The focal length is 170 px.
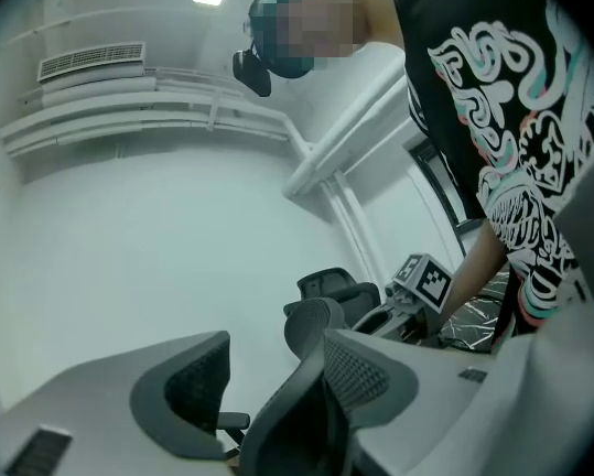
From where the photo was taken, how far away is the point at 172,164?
120.5cm

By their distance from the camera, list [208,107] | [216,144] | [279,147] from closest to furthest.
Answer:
[208,107], [216,144], [279,147]

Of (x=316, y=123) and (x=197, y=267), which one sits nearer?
(x=197, y=267)

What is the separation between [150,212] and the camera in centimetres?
96.1

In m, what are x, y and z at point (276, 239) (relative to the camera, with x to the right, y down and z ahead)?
(-0.190, 0.014, 1.495)

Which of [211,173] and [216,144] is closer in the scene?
[211,173]

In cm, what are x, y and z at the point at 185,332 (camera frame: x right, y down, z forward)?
(-68.7, 58.8, 80.4)

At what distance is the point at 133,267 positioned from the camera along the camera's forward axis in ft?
2.516

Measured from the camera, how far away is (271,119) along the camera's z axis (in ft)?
5.580

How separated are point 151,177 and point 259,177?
41.09 inches

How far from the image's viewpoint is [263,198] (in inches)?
63.95

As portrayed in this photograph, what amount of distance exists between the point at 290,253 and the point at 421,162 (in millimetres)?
1518

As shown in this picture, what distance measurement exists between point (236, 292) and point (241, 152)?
5.028 ft

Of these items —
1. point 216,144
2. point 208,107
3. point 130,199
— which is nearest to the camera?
point 130,199

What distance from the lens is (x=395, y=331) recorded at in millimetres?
202

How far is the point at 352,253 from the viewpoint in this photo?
185.4cm

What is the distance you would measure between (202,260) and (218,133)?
61.28 inches

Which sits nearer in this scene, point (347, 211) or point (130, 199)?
point (130, 199)

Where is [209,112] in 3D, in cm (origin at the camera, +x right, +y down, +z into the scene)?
(-73.9, -113.4, 117.4)

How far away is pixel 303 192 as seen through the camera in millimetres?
1892

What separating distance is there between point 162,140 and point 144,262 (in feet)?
4.198

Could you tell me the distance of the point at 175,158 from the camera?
1.249 metres

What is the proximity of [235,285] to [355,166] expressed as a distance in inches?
65.18
